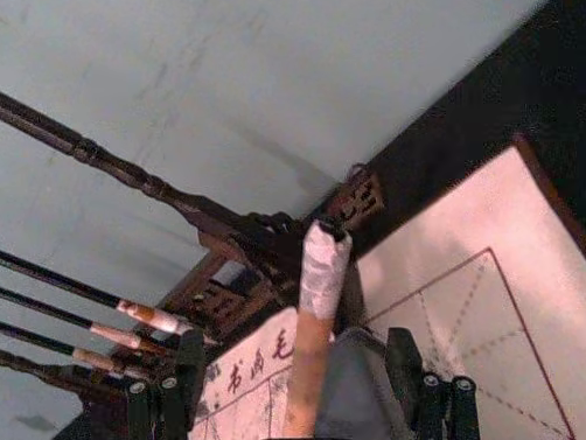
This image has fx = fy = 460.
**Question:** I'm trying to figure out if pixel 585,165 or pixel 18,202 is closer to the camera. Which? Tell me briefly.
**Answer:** Checking pixel 585,165 against pixel 18,202, the one with less depth is pixel 585,165.

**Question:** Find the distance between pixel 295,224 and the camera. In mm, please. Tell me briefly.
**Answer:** From the lens, pixel 295,224 is about 333 mm away.

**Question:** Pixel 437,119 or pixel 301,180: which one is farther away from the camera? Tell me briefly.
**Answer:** Between pixel 437,119 and pixel 301,180, the greater distance from the camera belongs to pixel 301,180.

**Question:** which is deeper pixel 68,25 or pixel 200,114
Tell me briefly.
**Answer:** Of pixel 68,25 and pixel 200,114, the camera is farther from pixel 200,114.

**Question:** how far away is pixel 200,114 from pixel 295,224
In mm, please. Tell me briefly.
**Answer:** Between pixel 295,224 and pixel 200,114, the distance is 122 mm.

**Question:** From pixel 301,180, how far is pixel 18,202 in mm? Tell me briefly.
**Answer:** distance from pixel 301,180 to pixel 18,202 is roughly 274 mm

